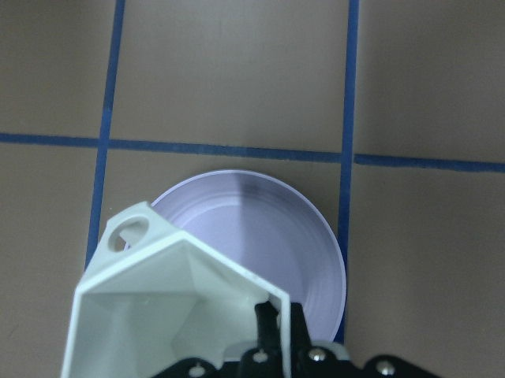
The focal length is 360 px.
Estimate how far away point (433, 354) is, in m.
0.33
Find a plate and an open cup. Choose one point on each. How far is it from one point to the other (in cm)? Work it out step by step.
Plate: at (292, 228), depth ≈ 33.3 cm
Open cup: at (158, 316), depth ≈ 18.5 cm
Offset in the image plane ≈ 8.7 cm
Depth offset = 33.3 − 18.5 = 14.8 cm
Distance = √(offset in the image plane² + depth offset²) = √(8.7² + 14.8²) = 17.2 cm
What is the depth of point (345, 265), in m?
0.34
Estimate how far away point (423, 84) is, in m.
0.35
